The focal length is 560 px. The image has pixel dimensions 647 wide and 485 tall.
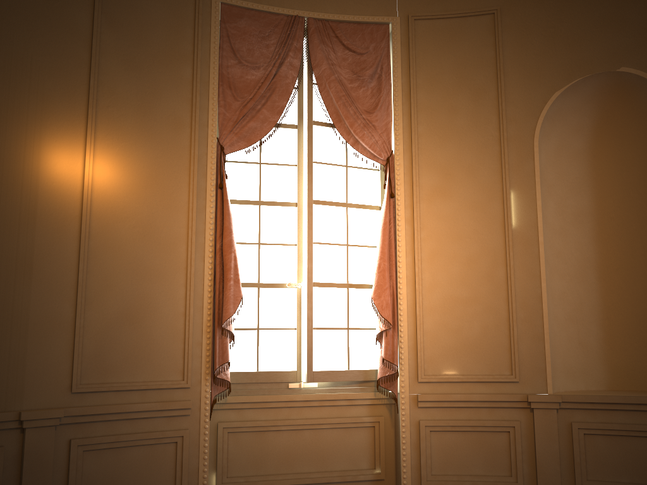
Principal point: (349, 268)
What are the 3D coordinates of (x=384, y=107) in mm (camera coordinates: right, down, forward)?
(267, -1224, 4265)

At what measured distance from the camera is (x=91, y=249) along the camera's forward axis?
11.3 ft

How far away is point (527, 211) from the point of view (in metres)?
4.04

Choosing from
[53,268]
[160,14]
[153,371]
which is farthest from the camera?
[160,14]

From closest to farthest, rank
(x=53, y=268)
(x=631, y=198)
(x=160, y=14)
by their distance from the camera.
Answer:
(x=53, y=268) → (x=160, y=14) → (x=631, y=198)

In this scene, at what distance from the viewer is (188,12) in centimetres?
397

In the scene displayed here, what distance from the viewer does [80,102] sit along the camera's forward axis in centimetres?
350

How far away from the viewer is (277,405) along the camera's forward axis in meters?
4.01

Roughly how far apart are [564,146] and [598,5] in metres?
1.01

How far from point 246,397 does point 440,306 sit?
60.2 inches

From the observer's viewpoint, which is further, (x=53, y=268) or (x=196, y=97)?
(x=196, y=97)

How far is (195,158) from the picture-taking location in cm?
383

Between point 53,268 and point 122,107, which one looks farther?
point 122,107

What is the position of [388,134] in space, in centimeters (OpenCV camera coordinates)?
(30, -102, 426)

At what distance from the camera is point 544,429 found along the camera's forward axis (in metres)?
3.77

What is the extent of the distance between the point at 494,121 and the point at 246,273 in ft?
7.10

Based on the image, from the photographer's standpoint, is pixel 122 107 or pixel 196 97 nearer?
pixel 122 107

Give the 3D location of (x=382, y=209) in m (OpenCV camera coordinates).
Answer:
(0.24, -0.43, 4.12)

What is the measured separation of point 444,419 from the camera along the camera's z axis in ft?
12.9

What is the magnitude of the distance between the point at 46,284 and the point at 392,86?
285 cm

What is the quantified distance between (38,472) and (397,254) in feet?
8.54

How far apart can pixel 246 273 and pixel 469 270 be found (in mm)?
1628

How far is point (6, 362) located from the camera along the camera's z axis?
308cm
